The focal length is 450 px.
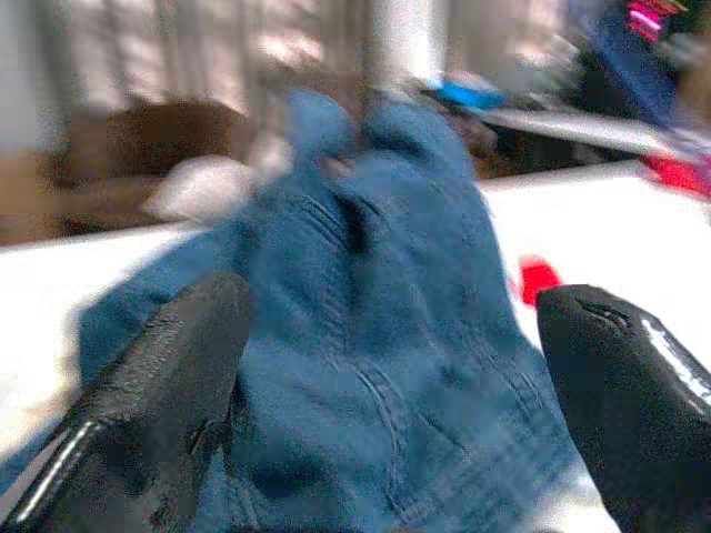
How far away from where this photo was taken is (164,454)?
0.06 m

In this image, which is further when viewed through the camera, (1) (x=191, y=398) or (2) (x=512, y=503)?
(2) (x=512, y=503)

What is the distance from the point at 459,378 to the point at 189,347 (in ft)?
0.61

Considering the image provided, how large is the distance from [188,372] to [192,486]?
0.064ft

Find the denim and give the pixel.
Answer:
(367, 279)

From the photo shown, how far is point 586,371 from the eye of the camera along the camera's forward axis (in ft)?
0.26

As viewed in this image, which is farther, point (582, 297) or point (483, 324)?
point (483, 324)

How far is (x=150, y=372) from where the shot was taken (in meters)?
0.06

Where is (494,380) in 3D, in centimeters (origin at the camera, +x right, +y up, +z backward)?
(7.0, -6.0, -23.6)

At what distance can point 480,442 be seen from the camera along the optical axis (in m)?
0.21

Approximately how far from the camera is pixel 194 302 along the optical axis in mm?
79

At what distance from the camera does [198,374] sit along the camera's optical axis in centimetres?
7.2

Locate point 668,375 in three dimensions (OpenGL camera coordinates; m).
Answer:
(0.044, -0.016, -0.065)

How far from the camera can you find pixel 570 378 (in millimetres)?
85

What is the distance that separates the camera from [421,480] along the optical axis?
7.36 inches

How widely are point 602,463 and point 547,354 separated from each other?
0.90 inches

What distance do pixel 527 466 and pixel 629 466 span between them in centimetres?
15.3

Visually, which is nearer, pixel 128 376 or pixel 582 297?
pixel 128 376
